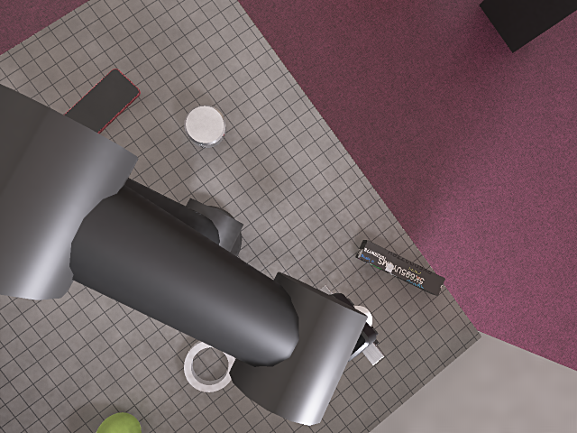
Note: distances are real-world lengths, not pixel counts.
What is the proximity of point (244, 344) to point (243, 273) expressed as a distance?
0.062 meters

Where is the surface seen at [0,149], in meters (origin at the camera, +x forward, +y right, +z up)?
(0.241, -0.172, 0.040)

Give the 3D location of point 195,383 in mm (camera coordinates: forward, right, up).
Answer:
(820, -190, -340)

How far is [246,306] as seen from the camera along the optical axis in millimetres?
346

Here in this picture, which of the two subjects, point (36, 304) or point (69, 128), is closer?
point (69, 128)

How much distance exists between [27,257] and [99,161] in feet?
0.245

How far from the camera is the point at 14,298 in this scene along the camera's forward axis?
0.811 m

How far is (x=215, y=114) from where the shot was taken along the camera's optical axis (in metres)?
0.839

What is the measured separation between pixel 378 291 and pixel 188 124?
1.780 ft

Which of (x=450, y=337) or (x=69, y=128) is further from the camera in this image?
(x=450, y=337)

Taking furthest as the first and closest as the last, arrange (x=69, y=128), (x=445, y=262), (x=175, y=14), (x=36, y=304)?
(x=445, y=262) → (x=175, y=14) → (x=36, y=304) → (x=69, y=128)

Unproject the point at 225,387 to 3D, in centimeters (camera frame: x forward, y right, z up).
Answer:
(85.0, -13.2, -36.0)

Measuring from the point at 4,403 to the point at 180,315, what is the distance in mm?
734

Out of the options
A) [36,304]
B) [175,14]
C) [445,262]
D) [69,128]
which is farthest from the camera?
[445,262]

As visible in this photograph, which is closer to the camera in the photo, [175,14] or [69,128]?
[69,128]

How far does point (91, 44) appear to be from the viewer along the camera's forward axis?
2.790 ft

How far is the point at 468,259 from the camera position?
1638 mm

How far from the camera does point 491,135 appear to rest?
1674 millimetres

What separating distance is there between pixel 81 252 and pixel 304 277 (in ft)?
2.088

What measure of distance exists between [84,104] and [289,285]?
2.228 ft

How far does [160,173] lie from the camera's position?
33.65 inches

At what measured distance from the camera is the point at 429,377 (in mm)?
902

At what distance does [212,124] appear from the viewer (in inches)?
32.95
